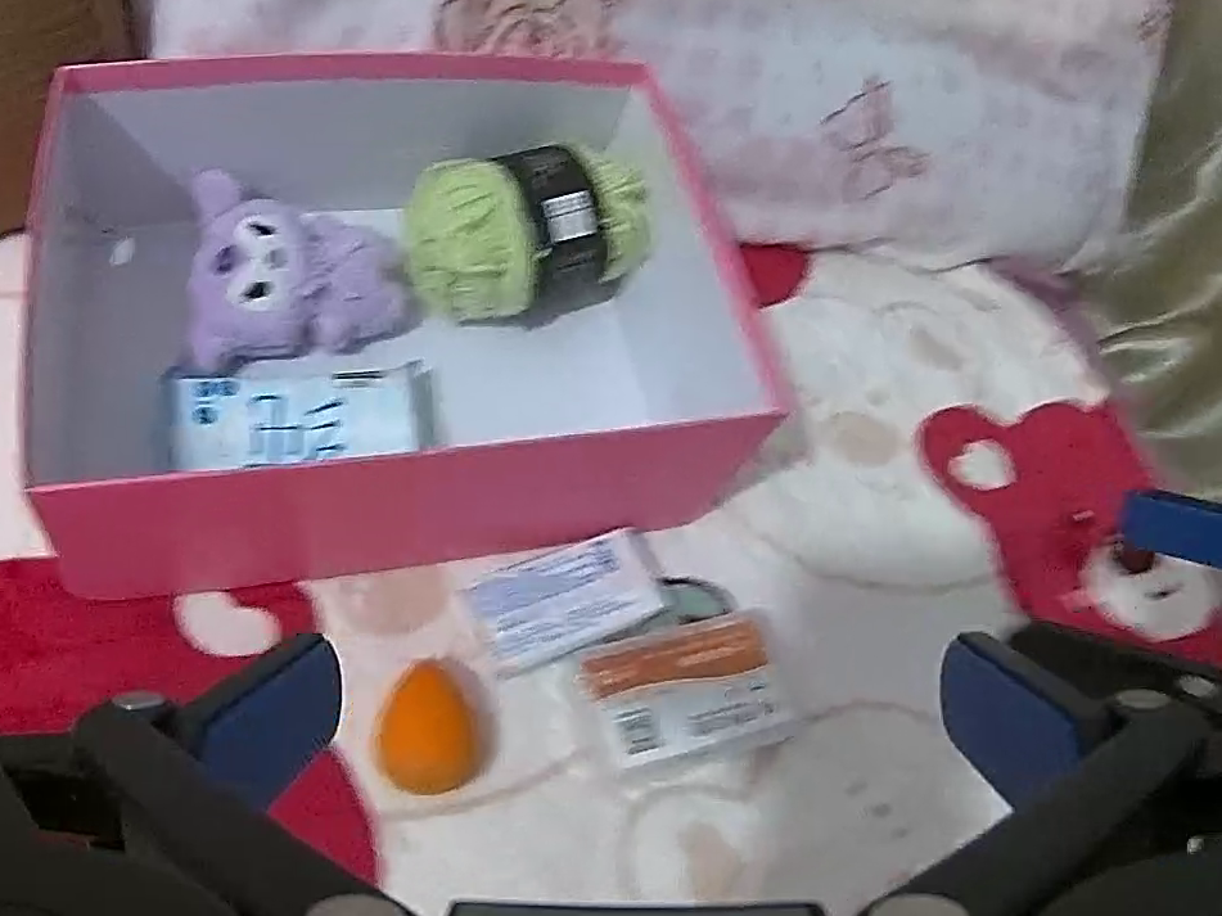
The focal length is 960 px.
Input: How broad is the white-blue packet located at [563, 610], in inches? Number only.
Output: 1.8
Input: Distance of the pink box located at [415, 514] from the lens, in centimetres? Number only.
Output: 35.8
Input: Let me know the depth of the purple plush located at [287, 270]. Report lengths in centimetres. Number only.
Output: 41.6
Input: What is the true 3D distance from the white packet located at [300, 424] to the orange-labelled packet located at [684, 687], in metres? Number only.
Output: 0.196
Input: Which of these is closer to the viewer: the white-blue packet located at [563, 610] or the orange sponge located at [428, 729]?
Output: orange sponge
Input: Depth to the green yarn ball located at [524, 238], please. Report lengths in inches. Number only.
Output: 17.1
